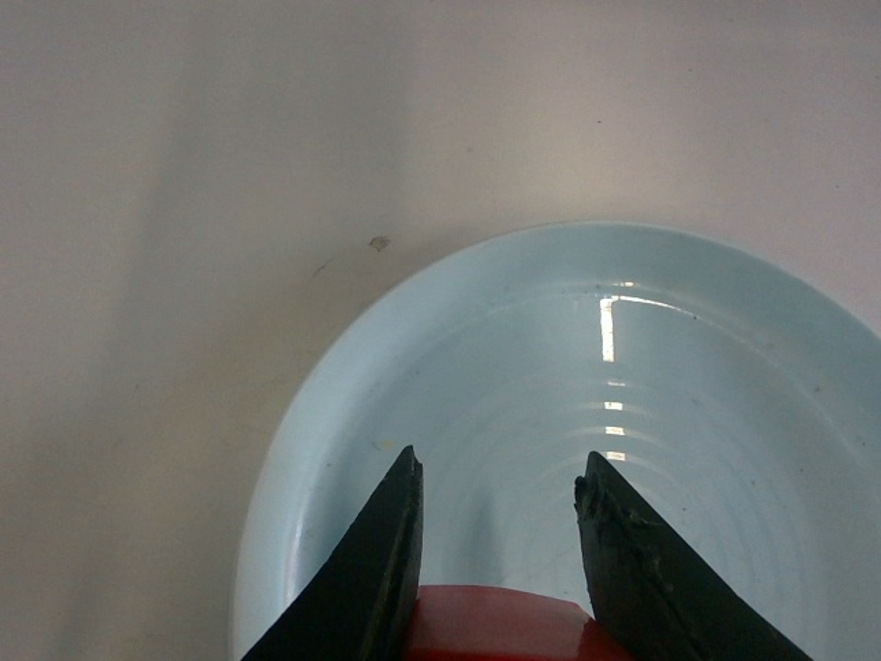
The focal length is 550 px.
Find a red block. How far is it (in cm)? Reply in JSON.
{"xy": [497, 628], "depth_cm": 7.4}
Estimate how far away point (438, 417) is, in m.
0.151
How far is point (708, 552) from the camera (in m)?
0.142
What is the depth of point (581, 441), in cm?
15.0
